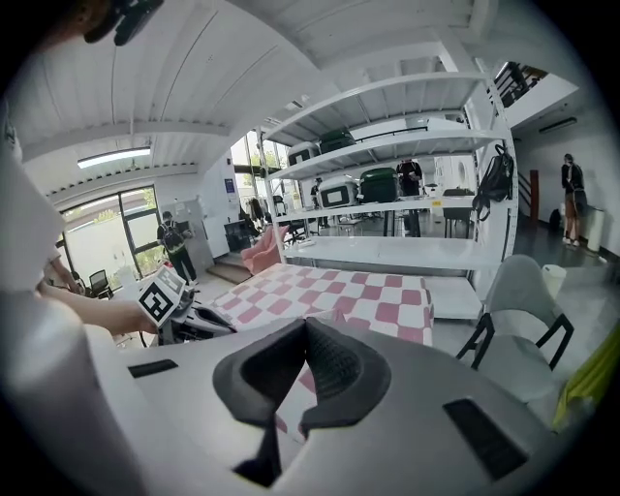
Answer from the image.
Check whether the distance from the camera to the spot at pixel column 345, row 241 is below 3ft. (yes/no) Answer: no
Check whether the distance from the camera to the tablecloth at column 340, row 291 is below 0.9ft. (yes/no) Answer: no
Check whether the distance from the camera to the spot at pixel column 253, row 265 is below 3.3ft. (yes/no) Answer: no
Check whether the distance from the camera to the spot at pixel column 421, row 284 is below 0.6ft. (yes/no) Answer: no
